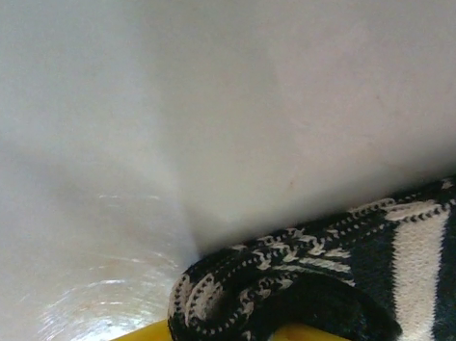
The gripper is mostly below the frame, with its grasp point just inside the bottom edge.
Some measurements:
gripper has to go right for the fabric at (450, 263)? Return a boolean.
True
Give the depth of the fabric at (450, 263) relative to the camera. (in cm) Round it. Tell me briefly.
Close to 9 cm.
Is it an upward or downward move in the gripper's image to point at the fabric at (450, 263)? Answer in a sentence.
That's a move up.
